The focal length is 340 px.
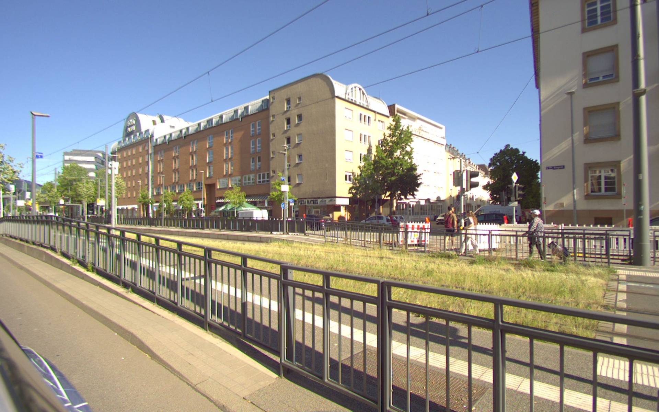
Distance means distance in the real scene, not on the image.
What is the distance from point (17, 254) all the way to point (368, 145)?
1654 inches

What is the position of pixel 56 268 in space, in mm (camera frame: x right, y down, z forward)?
(-6542, 1513, 8367)

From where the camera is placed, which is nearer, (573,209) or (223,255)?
(223,255)

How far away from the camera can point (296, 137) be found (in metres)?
47.8

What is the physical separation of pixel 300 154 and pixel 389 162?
1229cm

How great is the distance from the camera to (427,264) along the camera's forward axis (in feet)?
32.6

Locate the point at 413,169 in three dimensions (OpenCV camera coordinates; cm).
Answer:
(1115, -427, 4291)

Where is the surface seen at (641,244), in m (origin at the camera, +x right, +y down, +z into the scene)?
(10.37, 1.27, 11.20)

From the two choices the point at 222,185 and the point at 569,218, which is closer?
the point at 569,218

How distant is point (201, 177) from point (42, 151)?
55.4 m

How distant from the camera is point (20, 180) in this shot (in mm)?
23619

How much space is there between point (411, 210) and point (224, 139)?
35362mm

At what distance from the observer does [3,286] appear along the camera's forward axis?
7101 mm

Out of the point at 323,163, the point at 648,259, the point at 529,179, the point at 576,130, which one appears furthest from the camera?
the point at 529,179

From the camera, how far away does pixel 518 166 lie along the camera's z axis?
50661 millimetres

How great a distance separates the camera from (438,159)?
6882 centimetres

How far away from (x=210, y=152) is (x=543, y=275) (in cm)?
6373

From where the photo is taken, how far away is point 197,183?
6773 cm

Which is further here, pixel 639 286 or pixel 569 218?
pixel 569 218

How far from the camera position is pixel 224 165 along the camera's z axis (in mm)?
61221

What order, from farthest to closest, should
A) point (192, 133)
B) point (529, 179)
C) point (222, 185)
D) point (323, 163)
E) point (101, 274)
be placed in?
point (192, 133)
point (222, 185)
point (529, 179)
point (323, 163)
point (101, 274)

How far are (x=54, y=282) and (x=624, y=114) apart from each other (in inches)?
1002

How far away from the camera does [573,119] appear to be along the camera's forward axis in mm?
20102
